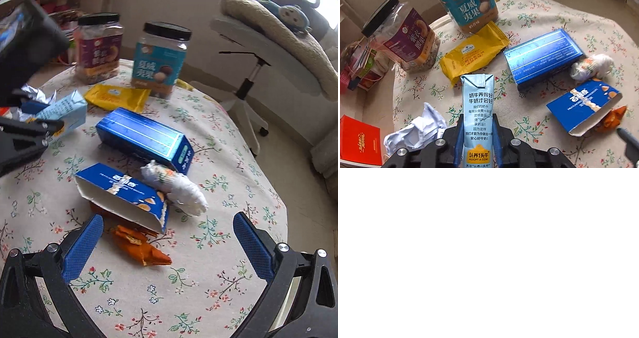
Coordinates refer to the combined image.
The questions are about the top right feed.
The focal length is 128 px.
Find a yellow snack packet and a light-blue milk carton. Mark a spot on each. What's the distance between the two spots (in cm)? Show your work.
Yellow snack packet: at (474, 53), depth ≈ 21.4 cm
Light-blue milk carton: at (478, 111), depth ≈ 10.9 cm
Difference across the image ≈ 7.9 cm
Depth difference = 21.4 − 10.9 = 10.5 cm
Total distance = √(difference across the image² + depth difference²) = √(7.9² + 10.5²) = 13.1 cm
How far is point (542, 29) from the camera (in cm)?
20.5
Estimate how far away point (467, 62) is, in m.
0.210
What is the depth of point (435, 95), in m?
0.225
